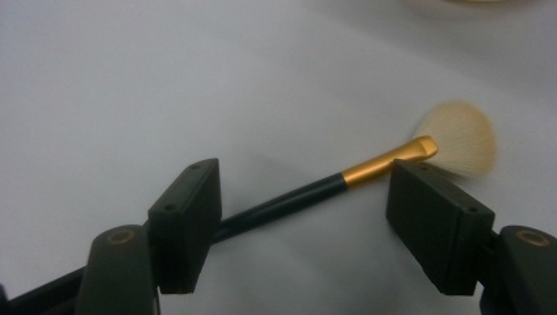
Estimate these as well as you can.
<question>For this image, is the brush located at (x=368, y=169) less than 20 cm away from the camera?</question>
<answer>yes</answer>
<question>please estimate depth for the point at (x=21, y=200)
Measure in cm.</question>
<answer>Somewhere near 12.7 cm.</answer>
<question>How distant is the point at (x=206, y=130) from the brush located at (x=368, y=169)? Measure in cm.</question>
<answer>That's roughly 6.9 cm.</answer>
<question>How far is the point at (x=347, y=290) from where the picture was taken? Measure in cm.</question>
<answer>Its depth is about 10.6 cm.</answer>
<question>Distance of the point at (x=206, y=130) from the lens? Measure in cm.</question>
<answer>12.4 cm, roughly.</answer>
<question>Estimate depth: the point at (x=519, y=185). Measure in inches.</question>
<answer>The camera is 4.2 in from the point at (x=519, y=185).</answer>
